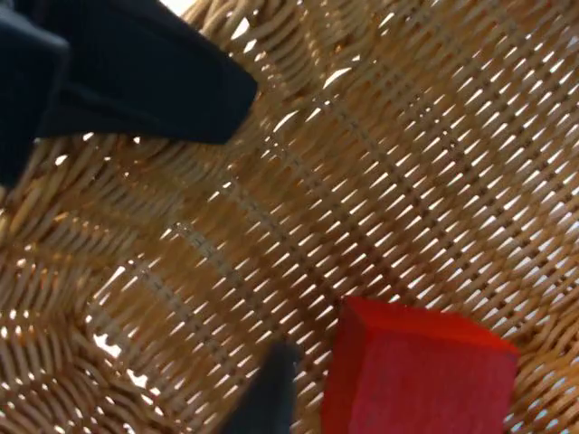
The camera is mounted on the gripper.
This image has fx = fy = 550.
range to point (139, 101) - 14.0 centimetres.
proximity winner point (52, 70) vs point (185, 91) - Point (52, 70).
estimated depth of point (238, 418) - 8.6 centimetres.
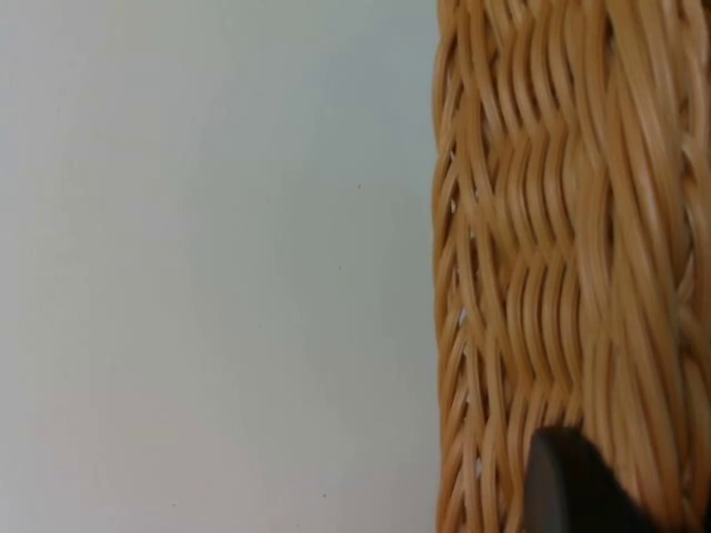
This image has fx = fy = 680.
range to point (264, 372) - 24.7 centimetres.
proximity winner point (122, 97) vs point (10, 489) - Point (10, 489).
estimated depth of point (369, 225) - 28.4 centimetres.
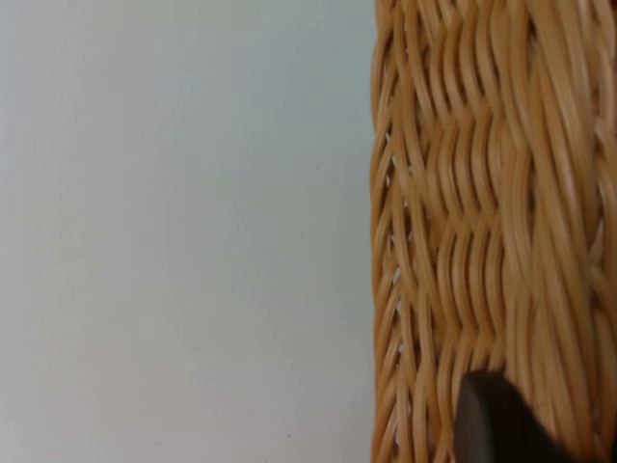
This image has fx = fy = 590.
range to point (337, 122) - 30.1 centimetres.
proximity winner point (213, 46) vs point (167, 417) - Point (167, 417).
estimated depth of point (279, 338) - 25.6 centimetres.
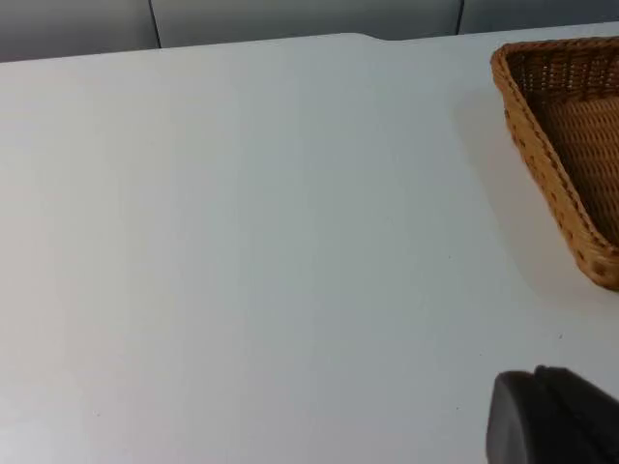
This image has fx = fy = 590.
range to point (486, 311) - 47.1 centimetres.
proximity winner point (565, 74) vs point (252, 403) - Point (252, 403).
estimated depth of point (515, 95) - 57.5 centimetres.
